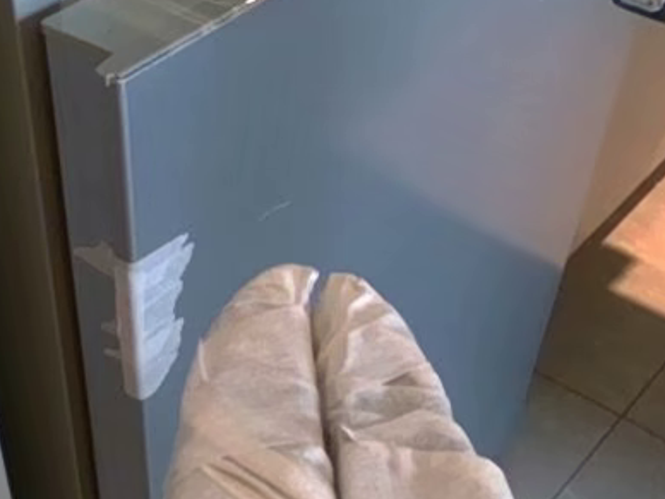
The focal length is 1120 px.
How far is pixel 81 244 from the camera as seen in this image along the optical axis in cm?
52.9

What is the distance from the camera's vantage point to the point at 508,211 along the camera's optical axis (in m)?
0.917

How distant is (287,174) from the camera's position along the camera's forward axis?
0.594 metres

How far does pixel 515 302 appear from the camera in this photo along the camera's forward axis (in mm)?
1054

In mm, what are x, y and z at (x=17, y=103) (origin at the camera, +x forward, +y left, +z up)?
(498, 143, 65)

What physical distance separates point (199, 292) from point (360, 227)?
154mm

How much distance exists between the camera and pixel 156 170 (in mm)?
495

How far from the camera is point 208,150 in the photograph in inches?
20.53

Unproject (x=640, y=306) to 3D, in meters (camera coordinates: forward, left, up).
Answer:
(1.539, -0.392, -0.076)

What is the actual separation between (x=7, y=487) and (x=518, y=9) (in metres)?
0.441

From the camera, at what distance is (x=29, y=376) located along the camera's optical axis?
0.618 metres

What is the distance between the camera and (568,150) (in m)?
0.984

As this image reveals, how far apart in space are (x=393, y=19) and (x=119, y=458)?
282 millimetres

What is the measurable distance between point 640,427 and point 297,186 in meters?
0.892

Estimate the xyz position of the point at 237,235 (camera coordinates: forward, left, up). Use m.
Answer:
(0.581, 0.053, 0.007)

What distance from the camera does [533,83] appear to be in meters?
0.839

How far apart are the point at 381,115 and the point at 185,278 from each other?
17.0 cm
